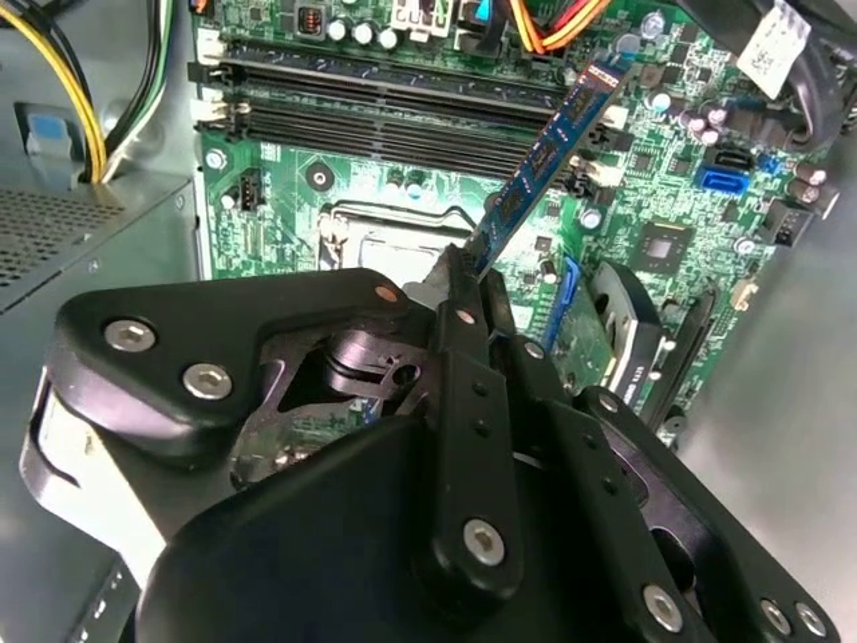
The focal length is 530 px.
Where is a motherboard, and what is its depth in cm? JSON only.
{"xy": [367, 126], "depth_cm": 20.4}
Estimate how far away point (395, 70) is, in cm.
18.5
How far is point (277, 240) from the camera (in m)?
0.237
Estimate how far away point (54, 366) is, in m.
0.070
